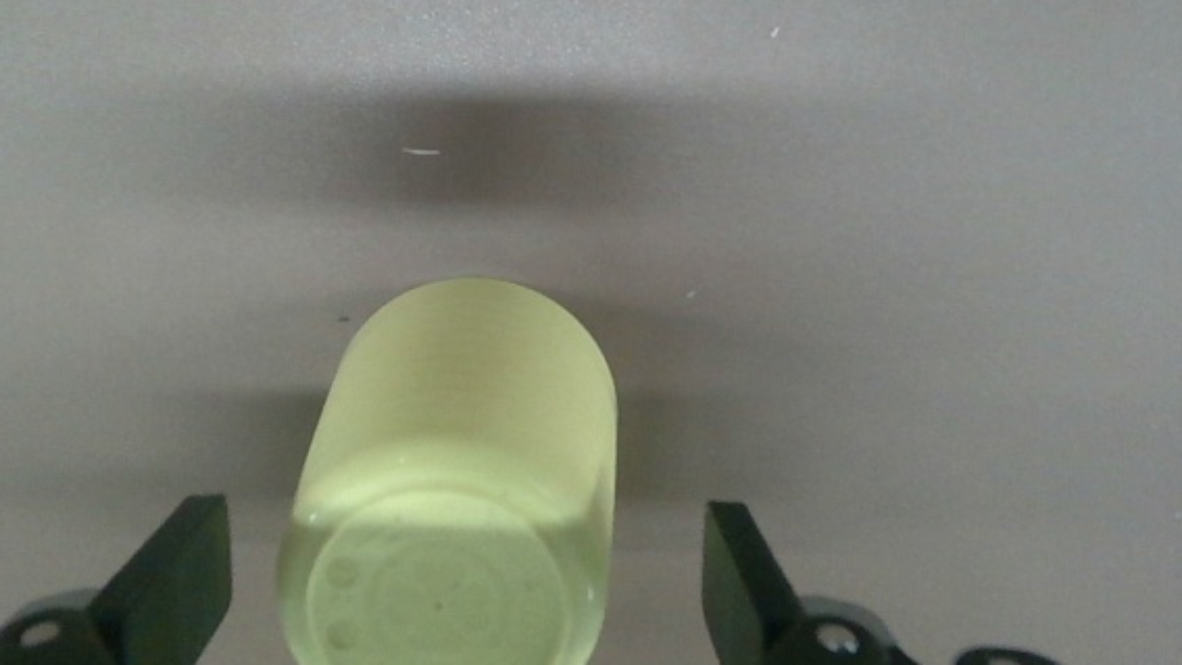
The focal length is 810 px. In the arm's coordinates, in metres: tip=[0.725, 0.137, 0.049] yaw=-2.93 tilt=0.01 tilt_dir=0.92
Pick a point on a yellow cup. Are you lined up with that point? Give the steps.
Yellow cup: pixel (455, 538)
Going straight down, the gripper lands at: (475, 519)
Offset right in the image ≈ 0.000 m
Offset up in the image ≈ 0.013 m, ignoring height (the point only appears below the landing spot because of the viewpoint)
Image right, in the arm's axes = (cos(yaw), sin(yaw)) = (cos(-2.93), sin(-2.93)) = (-0.978, -0.210)
Image up, in the arm's axes = (-sin(yaw), cos(yaw)) = (0.210, -0.978)
Move = offset right × image right + offset up × image up = 0.000 × (-0.978, -0.210) + 0.013 × (0.210, -0.978) = (0.003, -0.013) m
Goal = tip + move = (0.725, 0.137) + (0.003, -0.013) = (0.728, 0.124) m
Length of the move = √(0.003² + (-0.013)²) = 0.013 m
Lined up (within 0.02 m)? 0.013 < 0.02, so yes
